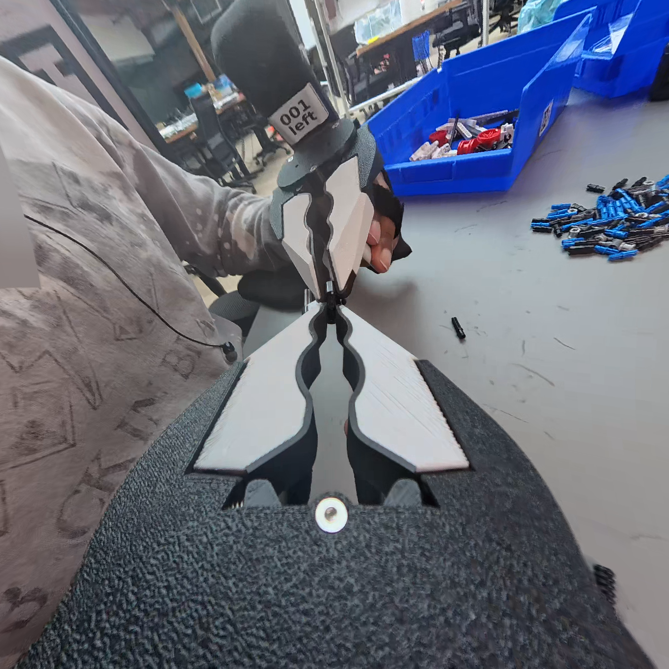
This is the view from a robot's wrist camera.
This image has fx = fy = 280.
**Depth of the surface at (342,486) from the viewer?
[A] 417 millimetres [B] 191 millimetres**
[B] 191 millimetres

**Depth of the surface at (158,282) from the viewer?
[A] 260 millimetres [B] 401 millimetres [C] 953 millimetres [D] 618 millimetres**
[A] 260 millimetres

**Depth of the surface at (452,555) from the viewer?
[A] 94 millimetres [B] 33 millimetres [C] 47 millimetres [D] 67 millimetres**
[C] 47 millimetres

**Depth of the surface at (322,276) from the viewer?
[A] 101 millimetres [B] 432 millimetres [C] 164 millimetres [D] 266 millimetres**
[C] 164 millimetres

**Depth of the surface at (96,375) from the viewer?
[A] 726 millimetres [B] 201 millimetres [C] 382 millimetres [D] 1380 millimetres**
[B] 201 millimetres

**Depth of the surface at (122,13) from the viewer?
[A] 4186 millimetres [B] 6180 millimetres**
[A] 4186 millimetres

